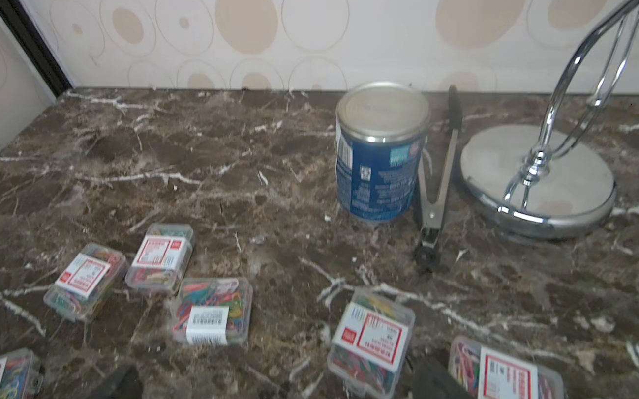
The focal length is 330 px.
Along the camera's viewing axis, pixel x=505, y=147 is 0.405 m out.
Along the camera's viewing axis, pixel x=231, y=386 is 0.273 m out.
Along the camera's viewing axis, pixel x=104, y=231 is 0.379 m out.
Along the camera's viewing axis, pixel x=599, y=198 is 0.356 m out.
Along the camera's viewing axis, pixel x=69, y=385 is 0.272 m out.
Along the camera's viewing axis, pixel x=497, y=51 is 0.513 m out.
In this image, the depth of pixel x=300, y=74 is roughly 0.571 m.
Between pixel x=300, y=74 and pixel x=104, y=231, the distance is 0.385 m.
